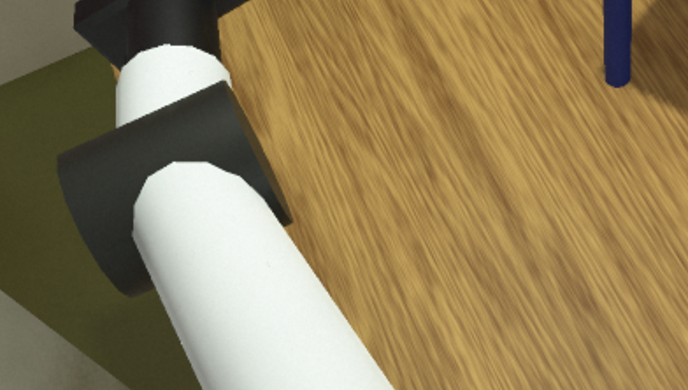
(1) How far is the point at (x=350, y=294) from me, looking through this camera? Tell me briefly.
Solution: Roughly 0.783 m.
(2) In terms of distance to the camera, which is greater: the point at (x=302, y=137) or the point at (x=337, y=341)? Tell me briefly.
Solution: The point at (x=302, y=137) is more distant.
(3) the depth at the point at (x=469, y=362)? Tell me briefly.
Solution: Roughly 0.731 m from the viewpoint.
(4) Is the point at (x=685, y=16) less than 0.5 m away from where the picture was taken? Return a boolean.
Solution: false
